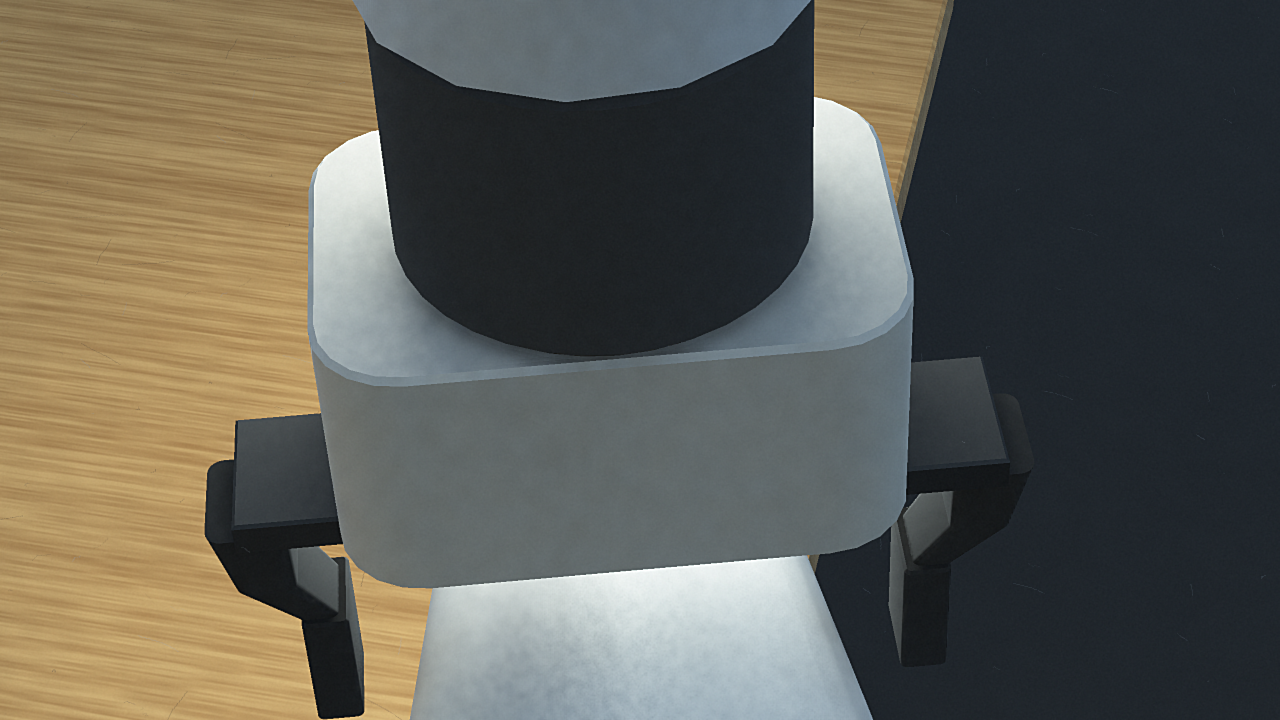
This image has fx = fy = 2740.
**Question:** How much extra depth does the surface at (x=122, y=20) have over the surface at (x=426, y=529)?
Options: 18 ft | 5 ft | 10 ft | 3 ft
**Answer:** 3 ft

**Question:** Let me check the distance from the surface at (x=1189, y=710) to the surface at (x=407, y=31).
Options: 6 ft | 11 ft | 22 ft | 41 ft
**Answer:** 6 ft

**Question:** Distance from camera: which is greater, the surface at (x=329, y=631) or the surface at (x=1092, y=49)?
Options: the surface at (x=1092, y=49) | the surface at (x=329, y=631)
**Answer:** the surface at (x=1092, y=49)

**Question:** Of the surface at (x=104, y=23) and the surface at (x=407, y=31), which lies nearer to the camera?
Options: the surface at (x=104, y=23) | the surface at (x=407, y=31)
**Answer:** the surface at (x=407, y=31)

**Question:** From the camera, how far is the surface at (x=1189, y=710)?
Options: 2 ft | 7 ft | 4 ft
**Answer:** 7 ft

